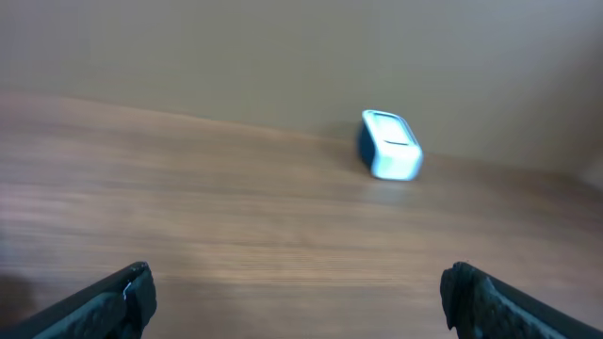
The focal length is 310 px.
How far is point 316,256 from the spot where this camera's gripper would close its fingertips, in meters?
0.266

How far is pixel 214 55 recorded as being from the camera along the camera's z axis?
537mm

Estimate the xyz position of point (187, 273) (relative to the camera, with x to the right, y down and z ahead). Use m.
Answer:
(-0.110, 0.099, 0.291)

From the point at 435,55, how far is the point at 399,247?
1.334 ft

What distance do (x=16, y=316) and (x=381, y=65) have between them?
0.607 metres

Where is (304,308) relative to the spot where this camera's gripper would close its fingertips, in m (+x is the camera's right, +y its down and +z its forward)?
(0.003, 0.099, 0.197)

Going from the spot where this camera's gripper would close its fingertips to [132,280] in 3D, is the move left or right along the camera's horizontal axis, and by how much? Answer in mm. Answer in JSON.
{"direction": "left", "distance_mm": 46}

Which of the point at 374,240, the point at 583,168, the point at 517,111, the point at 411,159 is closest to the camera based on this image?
the point at 374,240

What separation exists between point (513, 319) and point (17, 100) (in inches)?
26.13

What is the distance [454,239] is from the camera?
45.3 cm

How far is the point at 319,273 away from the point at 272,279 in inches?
2.12

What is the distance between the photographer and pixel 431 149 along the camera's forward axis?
0.731 metres

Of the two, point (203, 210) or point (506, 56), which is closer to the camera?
point (203, 210)

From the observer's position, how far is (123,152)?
1.423 feet

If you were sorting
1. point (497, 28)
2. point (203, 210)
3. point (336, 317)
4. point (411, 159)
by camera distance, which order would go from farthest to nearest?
point (497, 28)
point (411, 159)
point (203, 210)
point (336, 317)

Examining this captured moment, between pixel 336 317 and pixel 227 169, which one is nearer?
pixel 336 317

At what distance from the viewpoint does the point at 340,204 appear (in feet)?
1.496

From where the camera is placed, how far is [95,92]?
54.1 cm

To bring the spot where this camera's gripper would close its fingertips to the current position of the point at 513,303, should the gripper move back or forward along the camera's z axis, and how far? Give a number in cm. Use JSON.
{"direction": "back", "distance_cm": 2.8}

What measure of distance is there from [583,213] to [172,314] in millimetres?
828

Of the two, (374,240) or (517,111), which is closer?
(374,240)

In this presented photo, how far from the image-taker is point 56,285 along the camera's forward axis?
0.250 m

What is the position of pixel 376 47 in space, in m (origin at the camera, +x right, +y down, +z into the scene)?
(0.139, -0.232, 0.575)

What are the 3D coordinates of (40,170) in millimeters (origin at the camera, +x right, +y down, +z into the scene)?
(-312, 1, 360)

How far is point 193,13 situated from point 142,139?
0.727ft

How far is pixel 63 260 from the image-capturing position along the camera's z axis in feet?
0.888

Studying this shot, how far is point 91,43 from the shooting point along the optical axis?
49.7 centimetres
